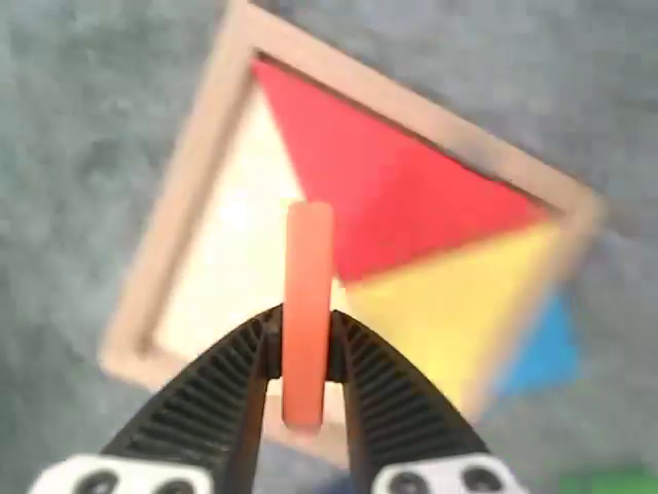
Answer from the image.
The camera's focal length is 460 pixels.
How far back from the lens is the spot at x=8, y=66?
Estimated at 13.8 centimeters.
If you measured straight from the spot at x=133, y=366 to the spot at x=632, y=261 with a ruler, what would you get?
Roughly 16.8 centimeters.
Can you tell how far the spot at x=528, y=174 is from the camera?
Somewhere near 13.9 centimeters.
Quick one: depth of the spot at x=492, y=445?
Depth: 17.0 centimeters.
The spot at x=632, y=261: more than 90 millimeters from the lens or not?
Yes.
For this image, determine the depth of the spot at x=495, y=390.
Depth: 15.5 centimeters.
